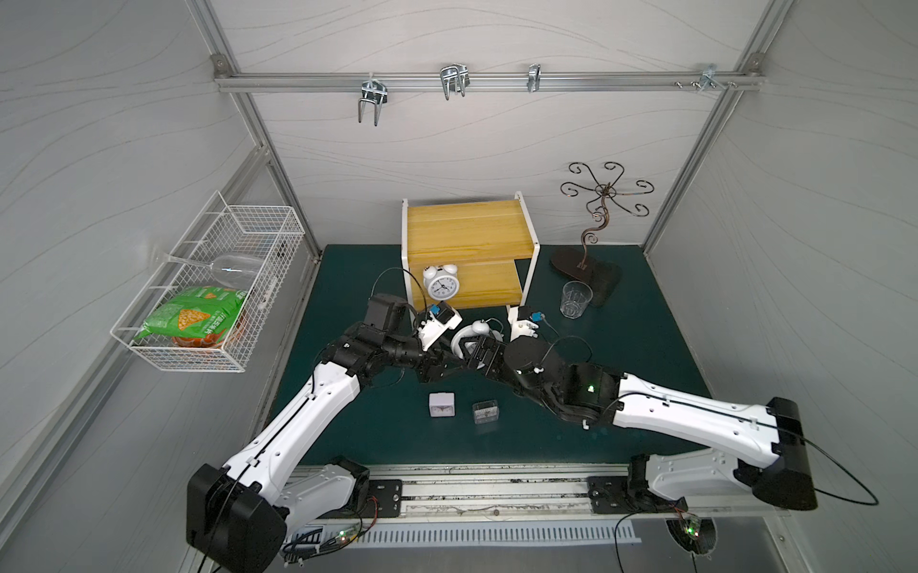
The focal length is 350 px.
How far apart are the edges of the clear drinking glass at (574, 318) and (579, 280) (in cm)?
11.5
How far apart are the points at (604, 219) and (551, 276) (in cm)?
27.5
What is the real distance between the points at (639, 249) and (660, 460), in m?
0.819
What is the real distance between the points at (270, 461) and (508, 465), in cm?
55.9
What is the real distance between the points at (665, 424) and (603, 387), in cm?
8.4
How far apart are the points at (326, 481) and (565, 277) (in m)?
0.868
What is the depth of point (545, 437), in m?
0.835
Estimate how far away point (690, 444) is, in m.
0.467
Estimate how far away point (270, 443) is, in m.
0.428
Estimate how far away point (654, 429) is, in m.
0.465
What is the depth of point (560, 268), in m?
1.171
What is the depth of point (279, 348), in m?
1.036
